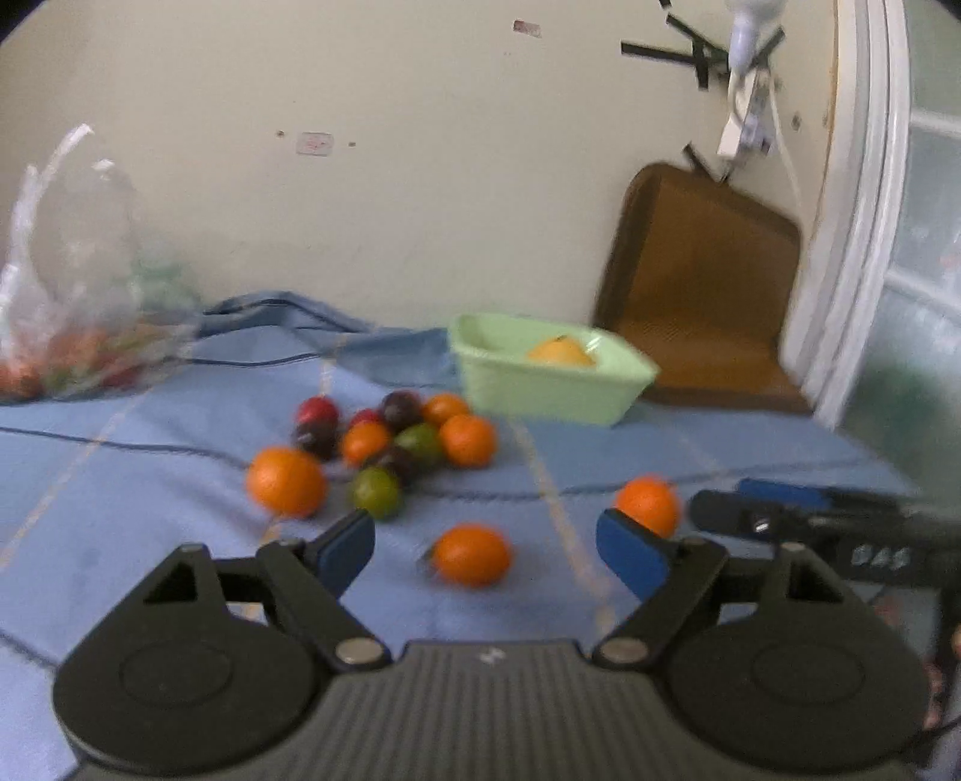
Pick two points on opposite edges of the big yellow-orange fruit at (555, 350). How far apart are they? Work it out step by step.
True size ≈ 4.6 cm
Endpoints: (532, 349), (587, 352)
Size in pixels = √((587 - 532)² + (352 - 349)²) = 55 px
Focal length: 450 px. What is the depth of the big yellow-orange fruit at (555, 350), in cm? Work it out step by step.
Distance from the camera = focal length · true size / size in pixels = 450 · 4.6 / 55 = 37.6 cm
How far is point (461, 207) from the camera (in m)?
0.44
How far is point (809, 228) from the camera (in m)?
0.54
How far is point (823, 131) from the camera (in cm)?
46.6
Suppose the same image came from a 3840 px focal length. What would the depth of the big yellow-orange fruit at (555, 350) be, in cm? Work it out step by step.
Distance from the camera = focal length · true size / size in pixels = 3840 · 4.6 / 55 = 321.2 cm
